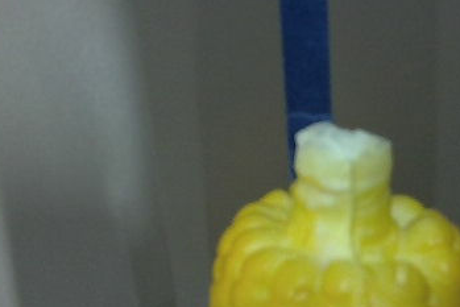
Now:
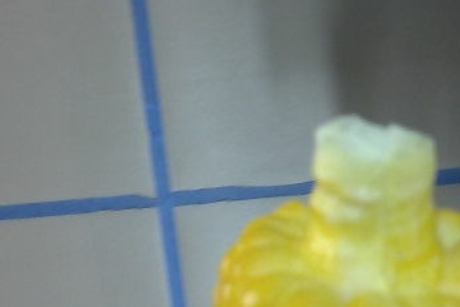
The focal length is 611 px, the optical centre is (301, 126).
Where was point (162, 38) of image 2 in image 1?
out of view
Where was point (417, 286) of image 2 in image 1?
moved
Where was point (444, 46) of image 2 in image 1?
out of view
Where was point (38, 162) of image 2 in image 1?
out of view
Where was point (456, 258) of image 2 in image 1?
moved
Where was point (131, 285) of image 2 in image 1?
out of view
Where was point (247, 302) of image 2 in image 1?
moved
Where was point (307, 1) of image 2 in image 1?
out of view
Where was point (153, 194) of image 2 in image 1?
out of view
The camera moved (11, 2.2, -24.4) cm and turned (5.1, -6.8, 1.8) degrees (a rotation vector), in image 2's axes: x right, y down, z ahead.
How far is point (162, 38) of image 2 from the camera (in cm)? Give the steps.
Same point in image 1: out of view, so can't triangulate
Depth ~ 37.1 cm
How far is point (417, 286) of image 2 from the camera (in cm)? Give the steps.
Same point in image 1: it moved, so can't triangulate
Depth ~ 11.2 cm
